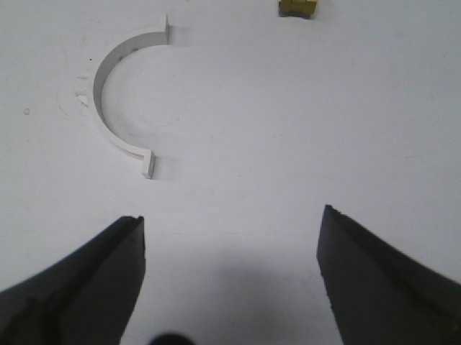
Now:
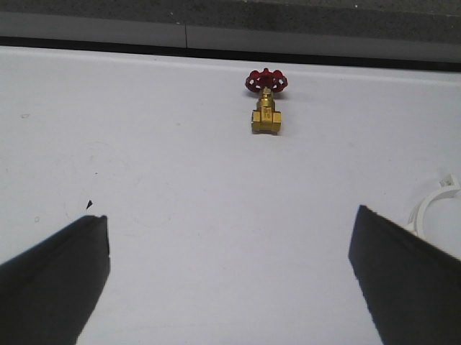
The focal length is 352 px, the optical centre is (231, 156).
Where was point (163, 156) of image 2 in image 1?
[169, 41]
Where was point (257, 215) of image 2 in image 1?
[280, 118]
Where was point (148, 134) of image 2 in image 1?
[150, 12]
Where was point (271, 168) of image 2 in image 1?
[300, 61]
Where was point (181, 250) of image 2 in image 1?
[192, 153]
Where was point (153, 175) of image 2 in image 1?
[158, 64]
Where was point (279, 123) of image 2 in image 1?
[314, 3]
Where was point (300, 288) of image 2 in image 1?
[323, 199]
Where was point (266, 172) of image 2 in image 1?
[293, 66]
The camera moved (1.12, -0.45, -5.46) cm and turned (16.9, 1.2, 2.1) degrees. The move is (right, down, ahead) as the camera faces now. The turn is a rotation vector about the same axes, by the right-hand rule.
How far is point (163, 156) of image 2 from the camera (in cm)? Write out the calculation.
In image 1: (169, 41)
Lens distortion: small
With the camera's turn undone = (169, 41) rotated by (-16.9, -1.2, -2.1) degrees = (162, 151)
Disparity in y = 151 − 156 = -5 px, too small to triangulate
Depth by eye ≈ 40.6 cm
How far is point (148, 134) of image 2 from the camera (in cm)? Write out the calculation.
In image 1: (150, 12)
Lens distortion: small
With the camera's turn undone = (150, 12) rotated by (-16.9, -1.2, -2.1) degrees = (145, 126)
Disparity in y = 126 − 134 = -8 px, too small to triangulate
Depth by eye ≈ 42.1 cm
